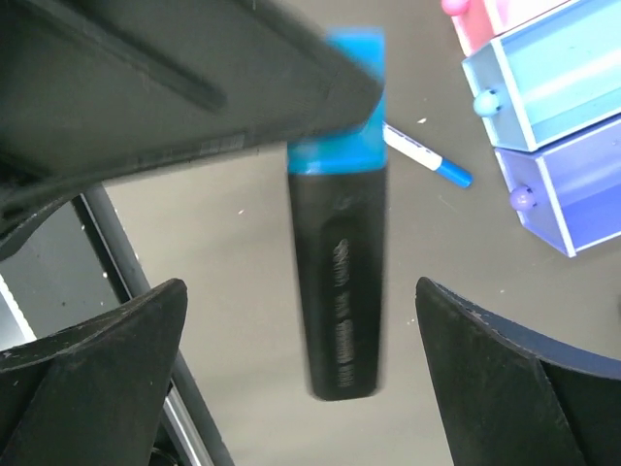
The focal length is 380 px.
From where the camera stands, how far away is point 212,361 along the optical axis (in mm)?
402

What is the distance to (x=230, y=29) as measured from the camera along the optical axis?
78 mm

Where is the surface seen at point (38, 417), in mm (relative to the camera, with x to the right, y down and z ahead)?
(-48, 32, 67)

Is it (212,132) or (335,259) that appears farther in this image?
(335,259)

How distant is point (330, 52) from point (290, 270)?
0.957 feet

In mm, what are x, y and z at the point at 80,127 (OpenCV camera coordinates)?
(-47, -22, 77)

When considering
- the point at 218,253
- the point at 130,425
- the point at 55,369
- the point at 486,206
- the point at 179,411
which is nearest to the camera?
the point at 55,369

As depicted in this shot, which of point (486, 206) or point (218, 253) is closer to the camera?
point (486, 206)

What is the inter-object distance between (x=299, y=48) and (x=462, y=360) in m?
0.091

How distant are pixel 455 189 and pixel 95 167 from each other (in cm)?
30.1

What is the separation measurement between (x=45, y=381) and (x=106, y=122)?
0.168ft

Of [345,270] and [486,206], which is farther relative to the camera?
[486,206]

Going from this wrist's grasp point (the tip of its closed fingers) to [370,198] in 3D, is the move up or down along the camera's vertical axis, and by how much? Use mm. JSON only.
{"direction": "up", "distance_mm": 30}

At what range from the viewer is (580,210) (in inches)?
11.66

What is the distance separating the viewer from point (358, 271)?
10.6 cm

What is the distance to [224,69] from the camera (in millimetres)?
80

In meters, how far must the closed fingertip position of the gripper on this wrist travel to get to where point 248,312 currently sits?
0.246

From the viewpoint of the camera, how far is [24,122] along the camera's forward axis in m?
0.075

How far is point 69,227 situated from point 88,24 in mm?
372

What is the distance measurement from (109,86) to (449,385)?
4.66 inches

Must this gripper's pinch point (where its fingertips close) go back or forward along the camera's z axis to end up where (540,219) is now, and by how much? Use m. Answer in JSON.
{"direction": "forward", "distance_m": 0.132}

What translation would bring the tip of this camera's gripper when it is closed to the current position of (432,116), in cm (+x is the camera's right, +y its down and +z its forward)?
(10.5, -11.9, 16.5)

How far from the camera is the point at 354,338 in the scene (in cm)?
11.3

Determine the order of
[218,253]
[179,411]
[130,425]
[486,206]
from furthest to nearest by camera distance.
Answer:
[179,411] > [218,253] > [486,206] > [130,425]

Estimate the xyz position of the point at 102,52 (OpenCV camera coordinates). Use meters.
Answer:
(-0.041, -0.036, 0.074)

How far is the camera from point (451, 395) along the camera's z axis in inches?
4.43

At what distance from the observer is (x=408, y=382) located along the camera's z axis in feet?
1.235
